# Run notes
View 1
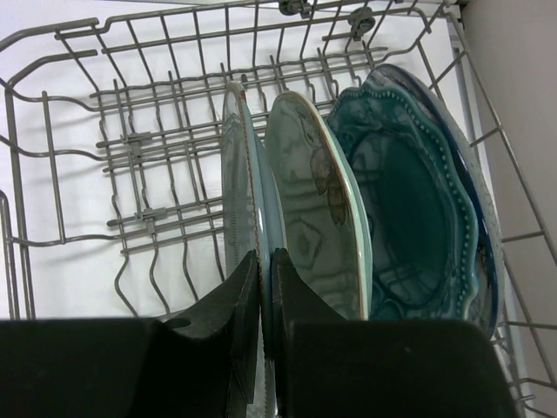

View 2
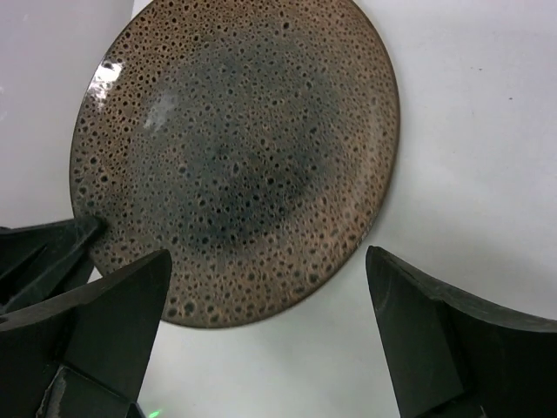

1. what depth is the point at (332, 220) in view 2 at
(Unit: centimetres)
19.4 cm
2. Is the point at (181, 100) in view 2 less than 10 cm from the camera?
no
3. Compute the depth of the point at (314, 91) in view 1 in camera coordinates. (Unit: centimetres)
40.5 cm
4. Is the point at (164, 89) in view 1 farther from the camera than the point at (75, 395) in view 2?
yes
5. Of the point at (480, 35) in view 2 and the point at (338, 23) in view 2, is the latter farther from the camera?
yes
